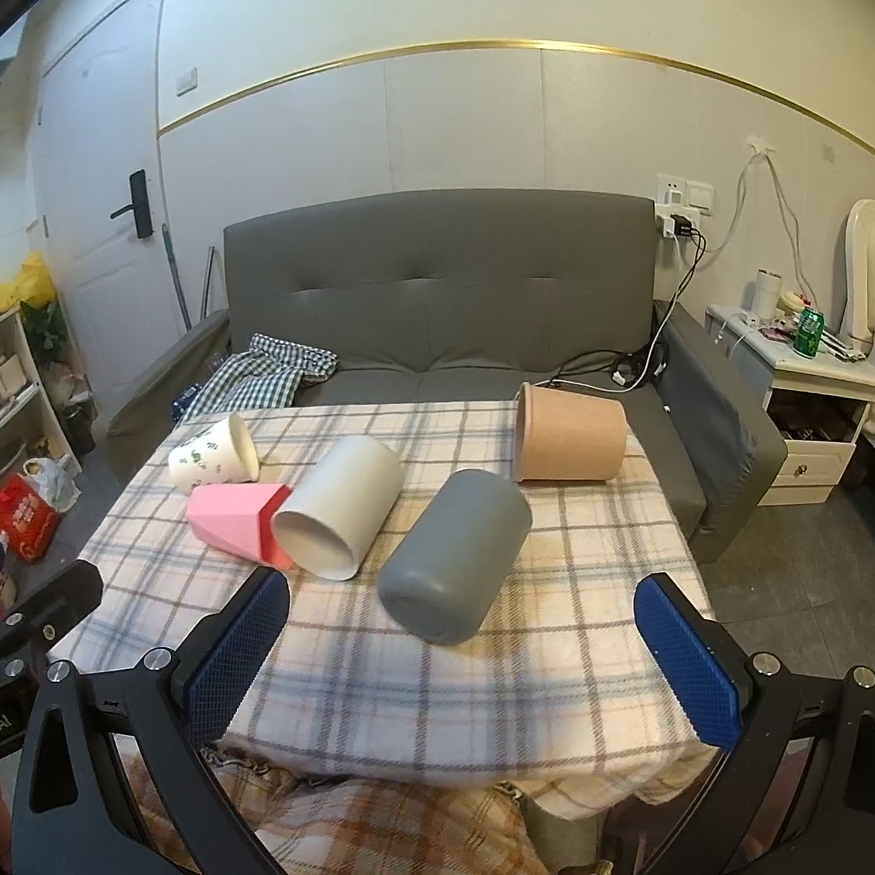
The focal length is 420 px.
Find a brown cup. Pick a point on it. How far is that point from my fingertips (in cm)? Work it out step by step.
Where the fingertips would meet: pixel (468, 566), depth ≈ 12.9 cm
Brown cup: pixel (570, 435), depth ≈ 32.8 cm
Forward = object depth - fingertip depth = 32.8 - 12.9 = 19.9 cm
Right of the fingertips ≈ 8.4 cm
Down from the fingertips ≈ -5.0 cm
Straight-line distance = √(forward² + right² + down²) = √(19.9² + 8.4² + (-5.0)²) = 22.2 cm
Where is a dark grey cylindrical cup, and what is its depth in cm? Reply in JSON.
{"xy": [439, 584], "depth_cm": 21.8}
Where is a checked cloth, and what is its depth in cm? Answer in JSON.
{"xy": [558, 703], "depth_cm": 21.1}
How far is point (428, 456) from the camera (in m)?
0.415
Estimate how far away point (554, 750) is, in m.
0.185
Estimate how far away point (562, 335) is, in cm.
97.1
